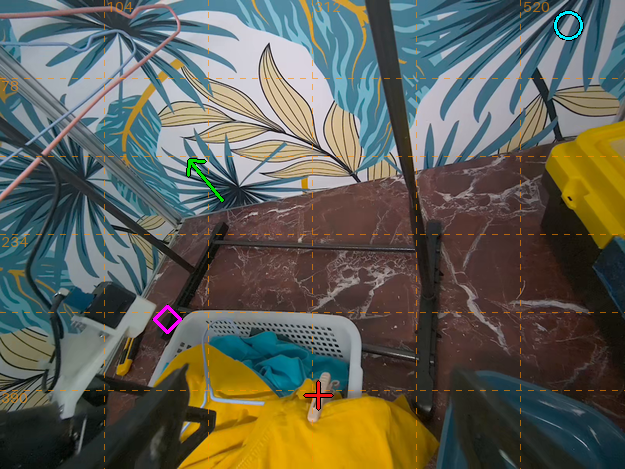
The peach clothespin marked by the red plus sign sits 31.8 centimetres from the camera.
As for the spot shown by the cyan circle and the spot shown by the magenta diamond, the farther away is the spot shown by the magenta diamond.
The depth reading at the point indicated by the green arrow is 75.2 centimetres.
